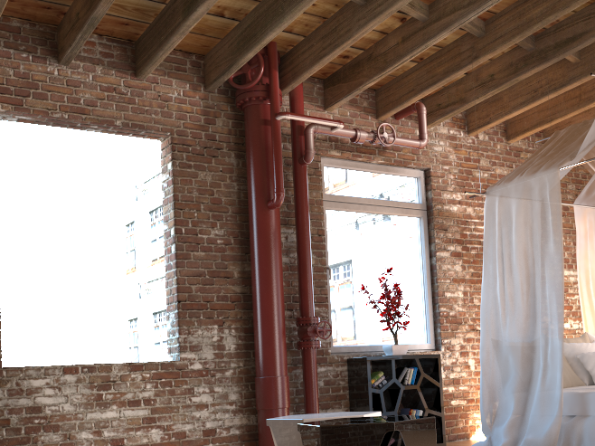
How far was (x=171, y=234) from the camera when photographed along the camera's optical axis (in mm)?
6434

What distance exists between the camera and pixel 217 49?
6.61m

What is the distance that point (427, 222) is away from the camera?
310 inches

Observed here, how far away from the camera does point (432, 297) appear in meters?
7.75

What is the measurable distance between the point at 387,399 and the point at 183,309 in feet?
6.64

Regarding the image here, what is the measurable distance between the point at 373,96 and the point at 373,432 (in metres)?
5.00

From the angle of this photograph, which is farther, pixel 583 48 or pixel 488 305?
pixel 583 48

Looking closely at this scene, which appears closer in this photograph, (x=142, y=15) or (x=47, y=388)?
(x=47, y=388)

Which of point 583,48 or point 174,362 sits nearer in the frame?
point 174,362

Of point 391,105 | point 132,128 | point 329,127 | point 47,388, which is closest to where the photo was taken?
point 47,388

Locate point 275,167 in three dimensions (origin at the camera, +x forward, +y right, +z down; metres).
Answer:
(6.43, -0.17, -0.43)

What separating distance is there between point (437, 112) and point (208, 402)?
141 inches

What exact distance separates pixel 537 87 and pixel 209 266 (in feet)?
11.5

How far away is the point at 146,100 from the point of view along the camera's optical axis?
647 cm

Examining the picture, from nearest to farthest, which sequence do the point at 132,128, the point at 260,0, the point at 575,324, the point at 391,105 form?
the point at 260,0 → the point at 132,128 → the point at 391,105 → the point at 575,324

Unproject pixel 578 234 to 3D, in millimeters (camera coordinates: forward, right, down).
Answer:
(6982, 2492, 99)

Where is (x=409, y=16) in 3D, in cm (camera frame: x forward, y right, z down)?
(637, 86, -159)

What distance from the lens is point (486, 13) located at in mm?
6393

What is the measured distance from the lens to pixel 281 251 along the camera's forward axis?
6.54 meters

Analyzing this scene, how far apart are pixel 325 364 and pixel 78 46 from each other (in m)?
3.18

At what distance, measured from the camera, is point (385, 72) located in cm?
667

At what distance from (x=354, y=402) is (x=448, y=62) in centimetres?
300

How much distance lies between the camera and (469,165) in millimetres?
8229
